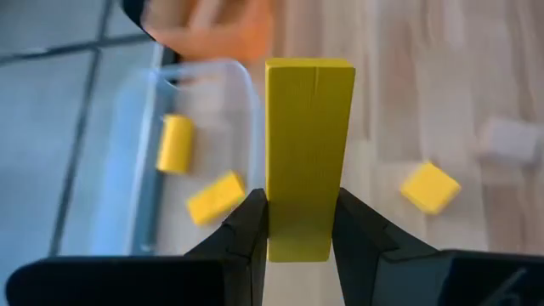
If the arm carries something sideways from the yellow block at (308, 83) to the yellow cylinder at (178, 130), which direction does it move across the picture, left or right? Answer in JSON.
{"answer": "left"}
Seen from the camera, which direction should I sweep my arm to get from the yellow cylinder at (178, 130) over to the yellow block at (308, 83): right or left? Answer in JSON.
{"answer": "right"}
